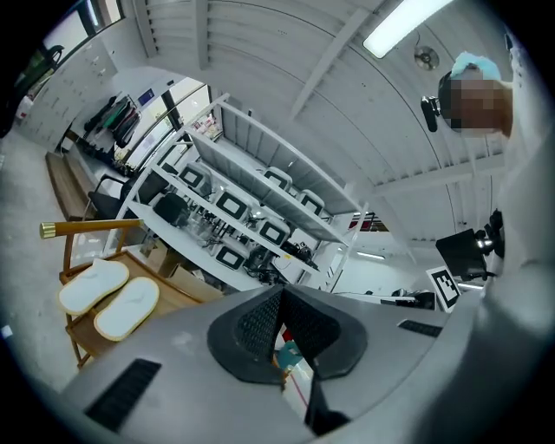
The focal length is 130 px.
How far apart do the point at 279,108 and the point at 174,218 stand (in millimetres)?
2061

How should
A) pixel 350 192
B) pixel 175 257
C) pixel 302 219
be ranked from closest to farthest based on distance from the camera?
pixel 175 257 < pixel 302 219 < pixel 350 192

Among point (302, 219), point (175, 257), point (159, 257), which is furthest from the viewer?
point (302, 219)

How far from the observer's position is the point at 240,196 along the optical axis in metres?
1.054

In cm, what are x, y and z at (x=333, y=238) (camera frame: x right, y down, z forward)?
(61.0, 19.9, 145.6)

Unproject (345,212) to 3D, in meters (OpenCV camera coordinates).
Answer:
(0.851, -0.117, 1.623)

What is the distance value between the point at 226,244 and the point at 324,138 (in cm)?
207.6

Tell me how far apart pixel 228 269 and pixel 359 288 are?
16.651ft

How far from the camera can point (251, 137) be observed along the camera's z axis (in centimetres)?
126.3

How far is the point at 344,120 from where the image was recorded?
1449 mm

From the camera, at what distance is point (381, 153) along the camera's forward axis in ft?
5.009

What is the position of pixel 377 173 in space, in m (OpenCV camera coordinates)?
(1.654, -0.821, 1.875)

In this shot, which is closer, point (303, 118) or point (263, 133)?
point (263, 133)

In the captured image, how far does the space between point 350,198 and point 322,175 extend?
16.46 inches

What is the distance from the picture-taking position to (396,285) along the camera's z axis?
319.9cm

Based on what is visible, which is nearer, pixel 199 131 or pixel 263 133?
pixel 199 131

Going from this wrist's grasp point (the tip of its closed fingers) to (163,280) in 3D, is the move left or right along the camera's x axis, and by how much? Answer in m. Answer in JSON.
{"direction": "left", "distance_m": 0.434}

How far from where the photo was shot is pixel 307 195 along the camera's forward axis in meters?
1.262

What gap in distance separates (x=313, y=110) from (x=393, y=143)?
3.965 ft

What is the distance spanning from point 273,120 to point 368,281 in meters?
5.580

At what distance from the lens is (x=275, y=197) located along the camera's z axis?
1257mm

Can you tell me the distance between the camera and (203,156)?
51.23 inches

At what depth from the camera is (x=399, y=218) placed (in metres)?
2.380

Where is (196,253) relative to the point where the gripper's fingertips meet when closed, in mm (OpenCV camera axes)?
(-685, 203, 824)

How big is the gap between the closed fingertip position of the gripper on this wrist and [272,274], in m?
1.325

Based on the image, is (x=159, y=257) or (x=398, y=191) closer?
(x=159, y=257)

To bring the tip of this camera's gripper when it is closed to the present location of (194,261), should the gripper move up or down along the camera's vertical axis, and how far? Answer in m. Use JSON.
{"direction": "down", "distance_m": 0.233}
